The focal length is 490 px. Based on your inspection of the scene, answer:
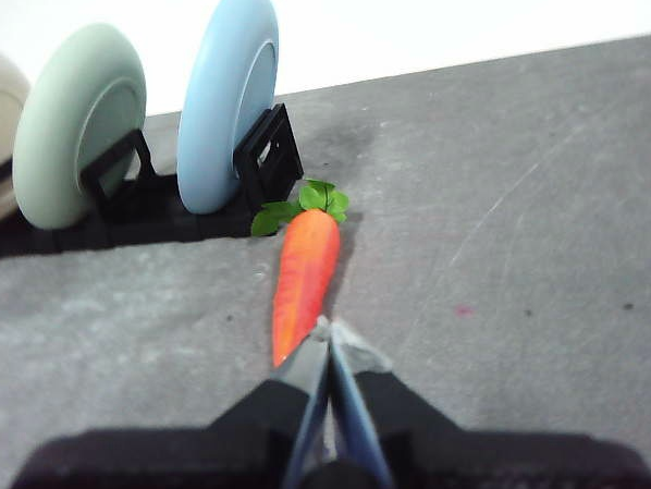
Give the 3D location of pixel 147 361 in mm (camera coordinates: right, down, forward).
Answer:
(-117, 77, 327)

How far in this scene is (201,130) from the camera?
0.346 m

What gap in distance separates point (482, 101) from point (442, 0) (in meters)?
0.198

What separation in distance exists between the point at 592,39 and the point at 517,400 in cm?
61.5

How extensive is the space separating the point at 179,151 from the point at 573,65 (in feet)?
1.654

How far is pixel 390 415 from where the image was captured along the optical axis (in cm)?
8.4

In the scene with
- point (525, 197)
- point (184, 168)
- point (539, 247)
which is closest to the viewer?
point (539, 247)

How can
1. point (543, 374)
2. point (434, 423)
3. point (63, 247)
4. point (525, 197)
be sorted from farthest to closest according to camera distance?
1. point (63, 247)
2. point (525, 197)
3. point (543, 374)
4. point (434, 423)

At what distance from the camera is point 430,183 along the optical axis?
441 millimetres

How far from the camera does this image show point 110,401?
304mm

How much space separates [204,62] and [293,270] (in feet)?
0.495

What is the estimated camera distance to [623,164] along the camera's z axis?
39.6cm

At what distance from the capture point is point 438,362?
0.274m

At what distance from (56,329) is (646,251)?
41.7 centimetres

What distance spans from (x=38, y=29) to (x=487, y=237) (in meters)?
0.796

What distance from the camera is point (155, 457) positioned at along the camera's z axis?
5.4 cm

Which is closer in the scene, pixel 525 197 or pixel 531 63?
pixel 525 197

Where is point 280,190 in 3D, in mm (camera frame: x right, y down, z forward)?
(-43, -52, 470)

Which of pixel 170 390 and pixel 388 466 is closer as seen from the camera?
pixel 388 466

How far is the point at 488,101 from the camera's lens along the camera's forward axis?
0.568 m

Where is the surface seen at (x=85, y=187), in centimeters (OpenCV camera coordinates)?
(-21.2, -5.0, 43.8)

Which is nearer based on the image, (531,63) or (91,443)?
(91,443)

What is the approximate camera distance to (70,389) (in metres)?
0.320
